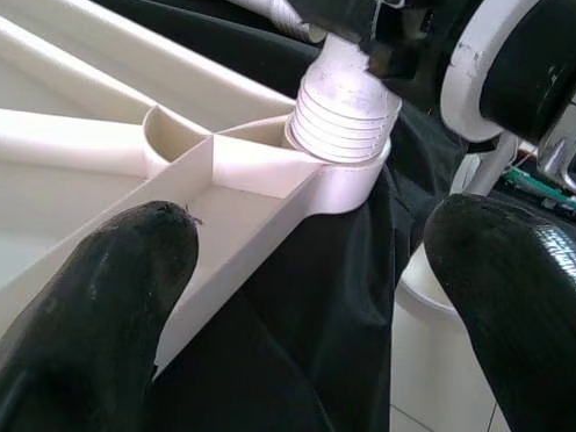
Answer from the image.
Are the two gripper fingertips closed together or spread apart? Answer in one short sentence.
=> The two fingertips are spread apart.
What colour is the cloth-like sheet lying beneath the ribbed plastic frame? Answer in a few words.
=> Black
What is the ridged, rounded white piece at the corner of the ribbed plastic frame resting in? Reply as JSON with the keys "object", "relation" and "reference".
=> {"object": "ridged white piece", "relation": "in", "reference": "round corner socket of the plastic frame"}
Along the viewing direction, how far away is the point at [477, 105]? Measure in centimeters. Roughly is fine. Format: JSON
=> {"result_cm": 15}
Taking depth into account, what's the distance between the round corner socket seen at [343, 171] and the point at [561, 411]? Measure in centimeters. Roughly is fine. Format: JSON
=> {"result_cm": 17}
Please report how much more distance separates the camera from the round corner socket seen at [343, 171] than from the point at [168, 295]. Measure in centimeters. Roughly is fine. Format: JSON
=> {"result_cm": 14}
